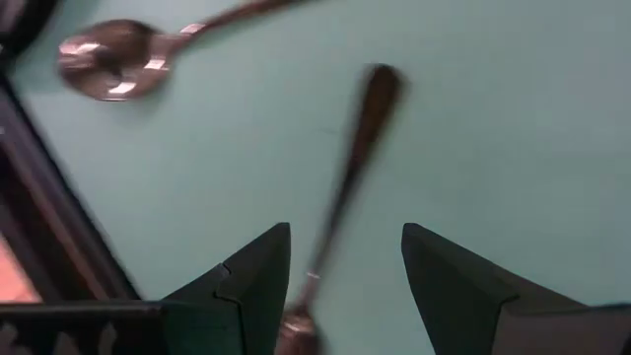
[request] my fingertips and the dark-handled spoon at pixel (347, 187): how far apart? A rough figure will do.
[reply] 0.03 m
